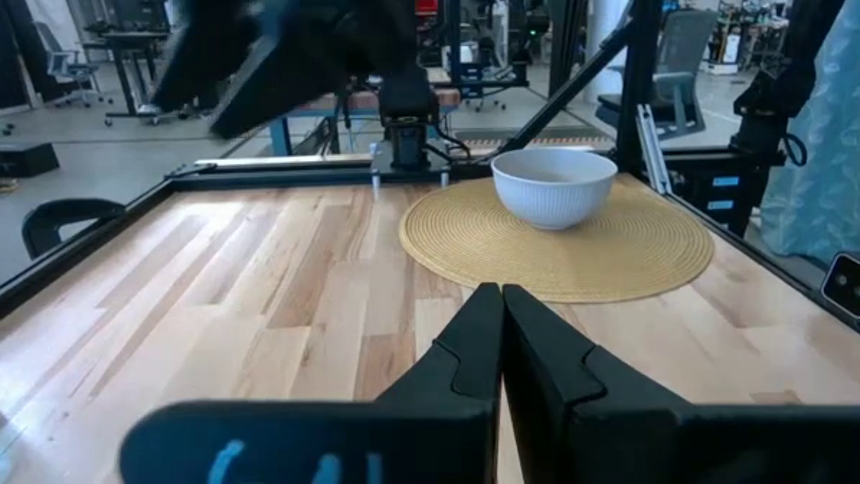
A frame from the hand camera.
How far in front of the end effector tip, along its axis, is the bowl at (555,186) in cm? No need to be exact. 40 centimetres.
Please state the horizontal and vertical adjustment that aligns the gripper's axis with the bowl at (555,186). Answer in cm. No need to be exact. 9 centimetres to the right, then 8 centimetres down.
